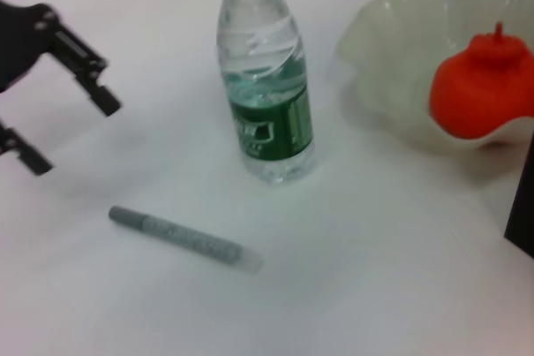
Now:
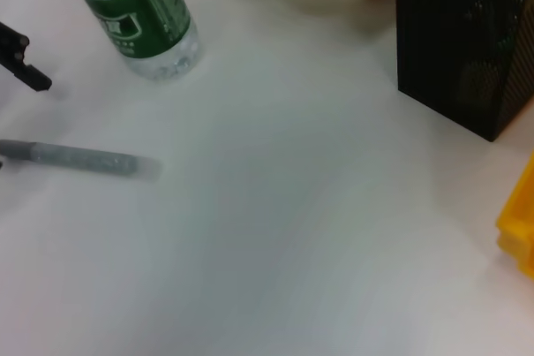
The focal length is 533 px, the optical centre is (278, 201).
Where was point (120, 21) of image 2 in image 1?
[258, 126]
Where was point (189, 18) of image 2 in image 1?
[312, 135]
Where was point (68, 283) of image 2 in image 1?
out of view
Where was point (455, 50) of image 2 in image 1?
out of view
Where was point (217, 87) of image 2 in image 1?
[325, 199]
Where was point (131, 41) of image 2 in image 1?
[260, 145]
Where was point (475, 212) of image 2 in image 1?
out of view
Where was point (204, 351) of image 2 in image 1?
out of view
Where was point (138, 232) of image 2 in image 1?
[229, 321]
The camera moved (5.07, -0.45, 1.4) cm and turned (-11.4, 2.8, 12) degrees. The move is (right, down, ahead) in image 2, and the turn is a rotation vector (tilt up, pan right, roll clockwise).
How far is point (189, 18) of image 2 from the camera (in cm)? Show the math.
Same point in image 1: (312, 135)
Lens distortion: small
Corrected for the turn = (312, 135) rotated by (11.4, -2.8, -12) degrees = (260, 21)
Disparity in x = 260 - 189 = 71 px
Pixels from centre = 260 - 278 = -18 px
Depth = (focal length × move right - pixels from centre × move ahead) / disparity = (533 × 5.07 - (-18) × 1.4) / 71 = (2702.31 - (-25.2)) / 71 = 2727.51 / 71 = 38.4 cm
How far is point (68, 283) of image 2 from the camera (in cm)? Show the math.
Same point in image 1: out of view, so can't triangulate
Depth by eye ≈ 33.8 cm
